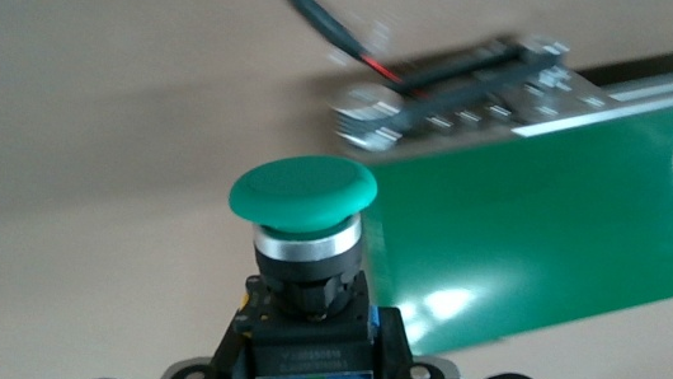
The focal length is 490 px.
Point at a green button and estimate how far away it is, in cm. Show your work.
Location: (309, 193)
Edges: (230, 201), (376, 188)
Size in pixels = sqrt((376 - 230)^2 + (201 - 188)^2) = 147 px
Physical size ≈ 3.7 cm
Distance from the camera = focal length * physical size / size in pixels = 490 * 3.7 / 147 = 12.3 cm
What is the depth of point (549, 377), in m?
0.47
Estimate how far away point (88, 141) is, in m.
0.27
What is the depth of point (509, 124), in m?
0.23
